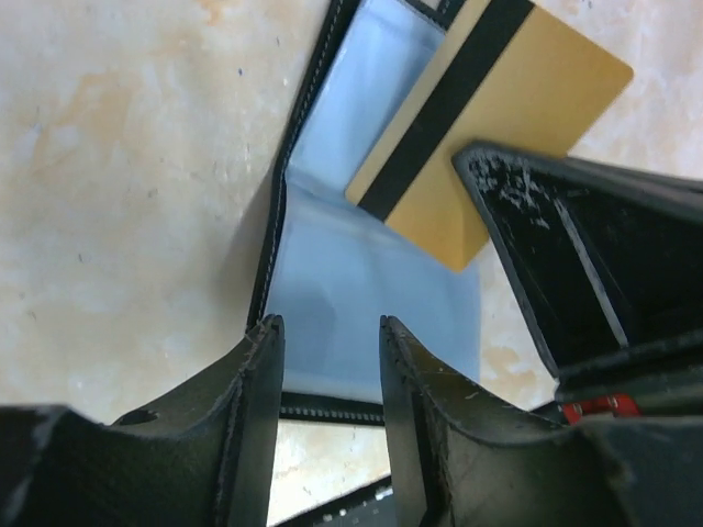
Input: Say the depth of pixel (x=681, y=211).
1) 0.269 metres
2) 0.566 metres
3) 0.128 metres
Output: 3
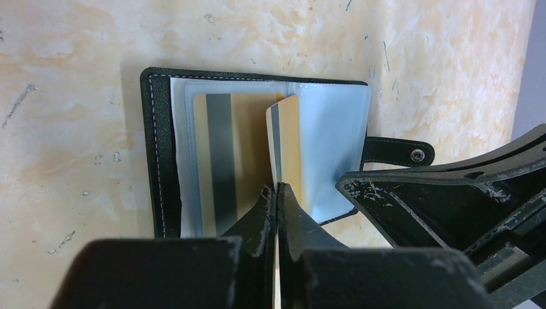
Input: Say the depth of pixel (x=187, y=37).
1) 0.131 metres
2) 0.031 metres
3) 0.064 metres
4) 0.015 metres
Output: 1
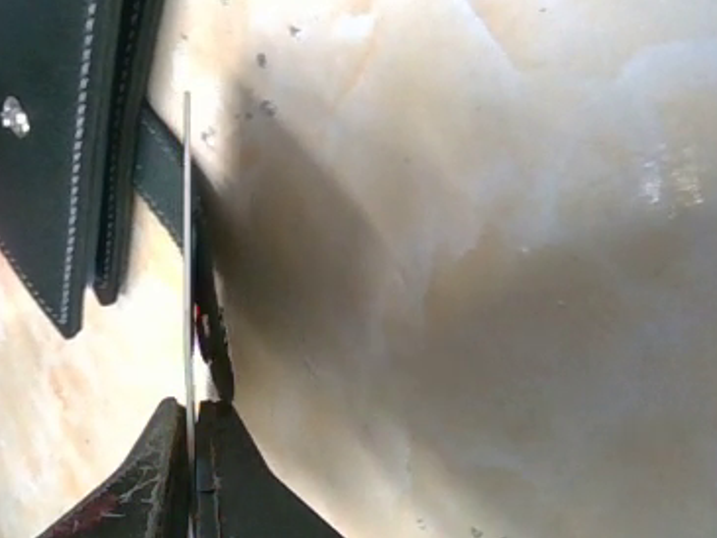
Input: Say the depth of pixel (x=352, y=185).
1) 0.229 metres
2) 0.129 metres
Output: 2
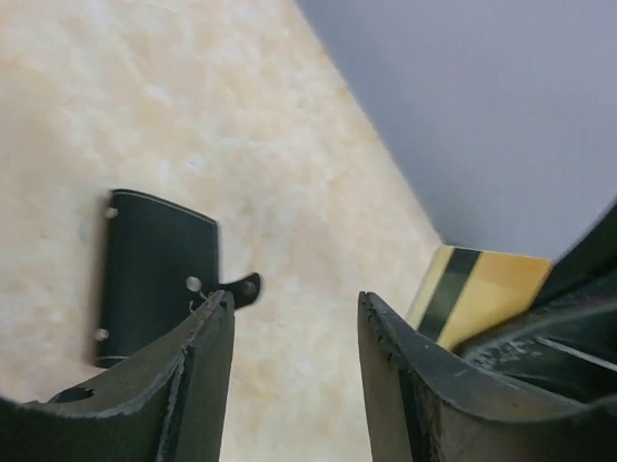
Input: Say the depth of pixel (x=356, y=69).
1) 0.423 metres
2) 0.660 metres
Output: 2
